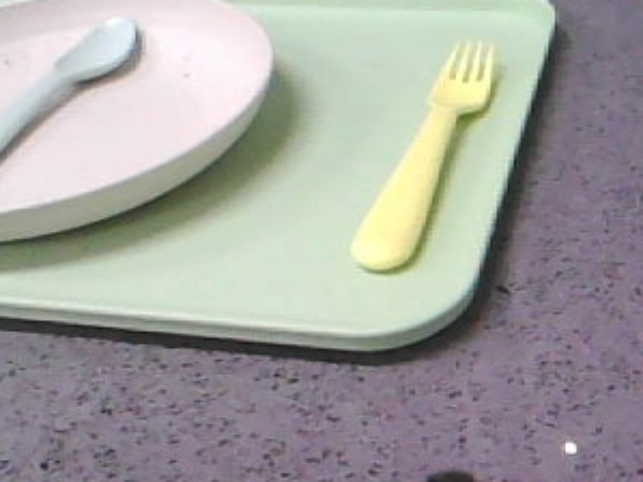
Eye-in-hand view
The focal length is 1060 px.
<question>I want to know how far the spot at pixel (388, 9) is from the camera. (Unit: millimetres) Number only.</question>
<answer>540</answer>
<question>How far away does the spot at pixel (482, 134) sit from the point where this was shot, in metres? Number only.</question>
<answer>0.429</answer>
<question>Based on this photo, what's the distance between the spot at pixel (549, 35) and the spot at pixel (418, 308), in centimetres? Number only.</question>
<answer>19.6</answer>
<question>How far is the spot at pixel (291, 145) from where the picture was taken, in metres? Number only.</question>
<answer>0.442</answer>
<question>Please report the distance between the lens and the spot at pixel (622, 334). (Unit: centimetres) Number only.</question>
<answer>32.3</answer>
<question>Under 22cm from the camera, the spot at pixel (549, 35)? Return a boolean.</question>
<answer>False</answer>
